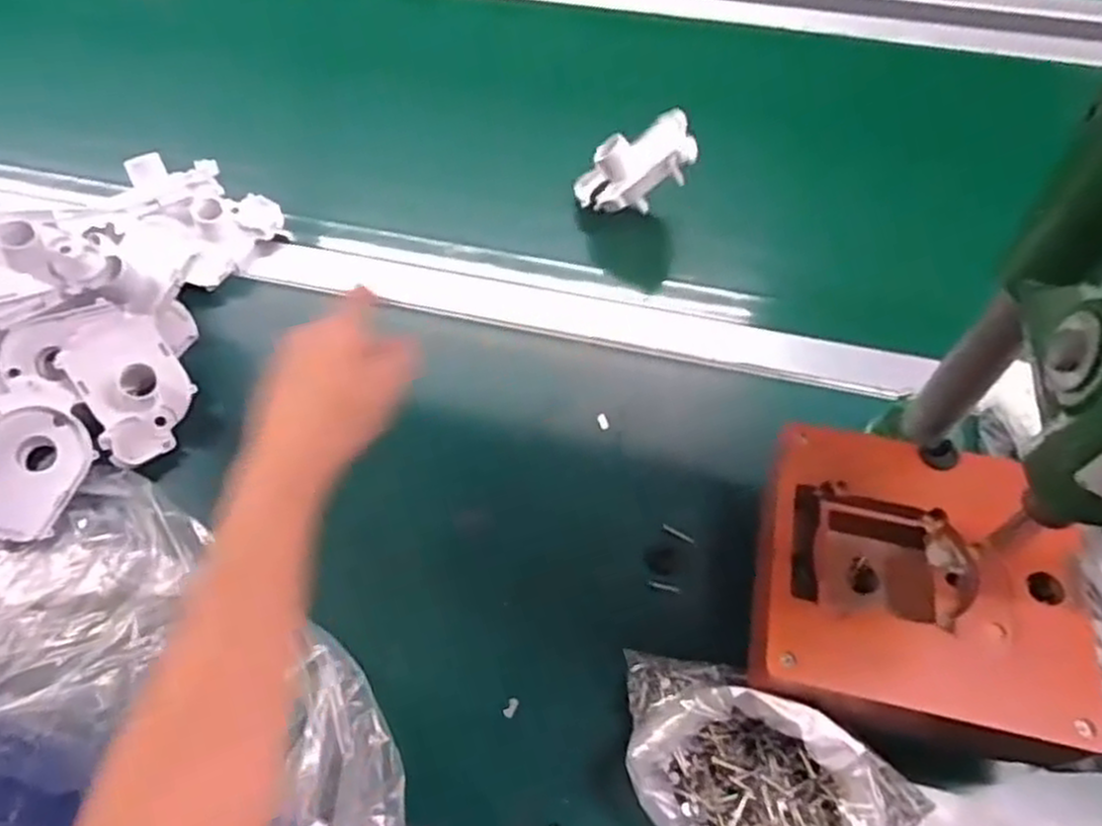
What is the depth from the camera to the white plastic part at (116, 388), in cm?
54.0
